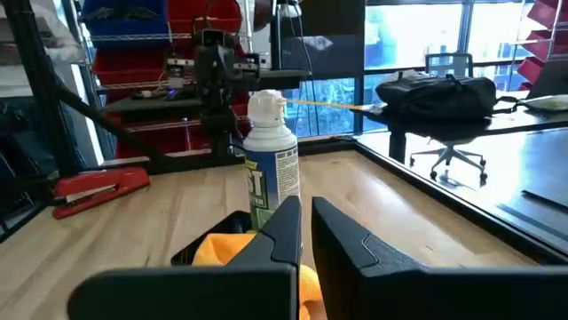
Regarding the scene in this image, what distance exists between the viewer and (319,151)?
795 mm

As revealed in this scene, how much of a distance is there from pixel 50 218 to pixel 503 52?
4.64 meters

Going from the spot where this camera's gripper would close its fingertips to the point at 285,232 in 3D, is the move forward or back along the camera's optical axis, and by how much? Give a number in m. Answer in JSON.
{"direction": "back", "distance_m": 0.034}

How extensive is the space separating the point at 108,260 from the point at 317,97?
11.187ft

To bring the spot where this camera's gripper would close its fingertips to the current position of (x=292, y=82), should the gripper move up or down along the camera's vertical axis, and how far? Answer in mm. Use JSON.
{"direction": "up", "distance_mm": 325}

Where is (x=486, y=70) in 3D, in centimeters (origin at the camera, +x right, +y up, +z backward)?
(257.7, 114.1, -362.9)

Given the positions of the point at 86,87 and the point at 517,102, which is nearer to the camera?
the point at 517,102

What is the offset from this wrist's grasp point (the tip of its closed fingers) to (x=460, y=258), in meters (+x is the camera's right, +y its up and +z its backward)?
(0.210, -0.105, -0.248)

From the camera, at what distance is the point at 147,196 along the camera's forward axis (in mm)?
591

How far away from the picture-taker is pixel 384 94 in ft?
4.71

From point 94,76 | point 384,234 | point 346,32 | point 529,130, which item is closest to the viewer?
point 384,234

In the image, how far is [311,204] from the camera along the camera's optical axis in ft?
0.32

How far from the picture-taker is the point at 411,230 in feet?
1.38

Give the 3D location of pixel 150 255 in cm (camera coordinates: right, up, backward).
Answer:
(-19.0, -13.5, -40.3)

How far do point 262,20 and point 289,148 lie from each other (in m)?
1.29

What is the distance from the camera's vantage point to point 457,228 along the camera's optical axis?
420 mm

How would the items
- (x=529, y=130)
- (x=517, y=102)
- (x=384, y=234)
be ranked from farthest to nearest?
(x=517, y=102), (x=529, y=130), (x=384, y=234)

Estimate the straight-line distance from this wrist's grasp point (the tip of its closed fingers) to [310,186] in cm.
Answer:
48.6

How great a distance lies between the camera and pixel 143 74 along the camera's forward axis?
2.07m

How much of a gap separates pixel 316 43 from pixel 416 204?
10.387 feet

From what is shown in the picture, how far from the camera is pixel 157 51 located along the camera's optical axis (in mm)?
2085

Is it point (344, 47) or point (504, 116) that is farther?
point (344, 47)

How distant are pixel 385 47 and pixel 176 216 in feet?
11.89

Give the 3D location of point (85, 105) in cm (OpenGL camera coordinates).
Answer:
(-45.2, 12.4, -64.4)

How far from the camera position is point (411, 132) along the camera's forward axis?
112.9cm

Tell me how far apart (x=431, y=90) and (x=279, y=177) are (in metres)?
1.07

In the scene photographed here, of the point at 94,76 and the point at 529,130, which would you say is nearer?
the point at 529,130
